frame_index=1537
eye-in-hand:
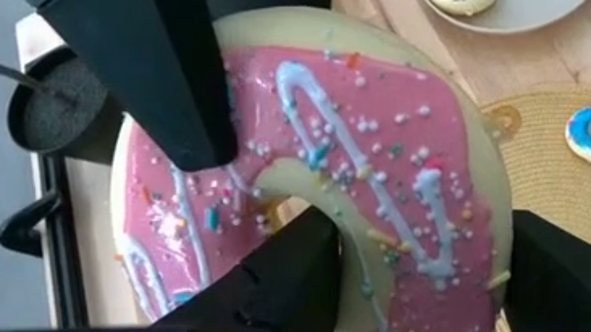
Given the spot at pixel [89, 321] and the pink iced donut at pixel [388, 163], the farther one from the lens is the spot at pixel [89, 321].
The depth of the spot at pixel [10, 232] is 613 millimeters.
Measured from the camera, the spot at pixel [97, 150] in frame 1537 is 575 millimeters away.
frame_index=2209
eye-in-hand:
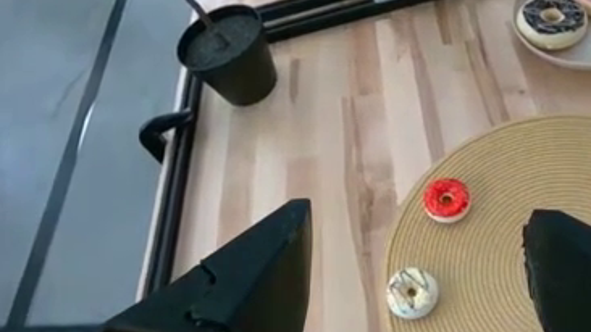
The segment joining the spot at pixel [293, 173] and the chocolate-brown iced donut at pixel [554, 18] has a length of 371 millimeters.
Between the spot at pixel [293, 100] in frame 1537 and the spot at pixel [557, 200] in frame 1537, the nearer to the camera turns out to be the spot at pixel [293, 100] in frame 1537.
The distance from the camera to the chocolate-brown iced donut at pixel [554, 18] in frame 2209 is 583 millimeters.
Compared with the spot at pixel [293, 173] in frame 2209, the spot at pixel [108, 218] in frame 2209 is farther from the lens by 1330 millimeters.
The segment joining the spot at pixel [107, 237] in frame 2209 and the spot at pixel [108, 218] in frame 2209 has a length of 80 millimeters.
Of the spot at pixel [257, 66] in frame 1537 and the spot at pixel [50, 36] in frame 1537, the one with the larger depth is the spot at pixel [50, 36] in frame 1537.
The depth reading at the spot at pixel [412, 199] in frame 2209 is 565 millimeters.
